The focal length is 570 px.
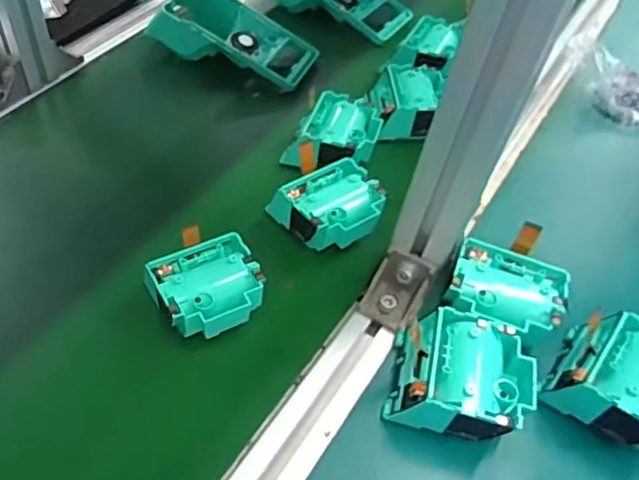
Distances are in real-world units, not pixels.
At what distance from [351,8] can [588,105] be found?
11.46 inches

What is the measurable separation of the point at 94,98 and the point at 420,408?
1.551ft

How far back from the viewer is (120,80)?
0.623 metres

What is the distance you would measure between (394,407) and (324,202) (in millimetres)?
170

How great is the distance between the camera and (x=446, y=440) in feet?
1.223

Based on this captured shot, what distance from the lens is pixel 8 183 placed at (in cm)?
51.0

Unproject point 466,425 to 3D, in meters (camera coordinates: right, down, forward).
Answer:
(0.085, 0.112, 0.350)

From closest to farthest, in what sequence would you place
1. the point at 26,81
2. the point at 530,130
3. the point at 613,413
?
the point at 613,413, the point at 26,81, the point at 530,130

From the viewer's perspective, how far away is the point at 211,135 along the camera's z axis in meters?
0.605

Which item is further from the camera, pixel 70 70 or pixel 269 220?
pixel 70 70

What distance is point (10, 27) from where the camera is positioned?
1.721 feet

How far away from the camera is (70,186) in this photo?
534 millimetres

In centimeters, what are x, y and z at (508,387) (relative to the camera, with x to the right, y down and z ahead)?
(11.3, 9.1, 36.5)

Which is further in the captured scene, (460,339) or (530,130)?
(530,130)

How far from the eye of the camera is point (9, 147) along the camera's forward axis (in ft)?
1.767

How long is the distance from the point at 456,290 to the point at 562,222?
1.068ft

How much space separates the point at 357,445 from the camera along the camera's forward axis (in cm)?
36.7

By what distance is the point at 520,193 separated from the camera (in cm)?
70.9

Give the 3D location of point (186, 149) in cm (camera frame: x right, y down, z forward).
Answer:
(-14.3, -9.6, 59.4)

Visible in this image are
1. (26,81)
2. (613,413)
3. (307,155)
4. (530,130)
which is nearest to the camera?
(613,413)

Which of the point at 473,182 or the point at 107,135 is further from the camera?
the point at 107,135

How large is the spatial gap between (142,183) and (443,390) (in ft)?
1.182

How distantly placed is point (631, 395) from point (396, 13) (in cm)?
53.2
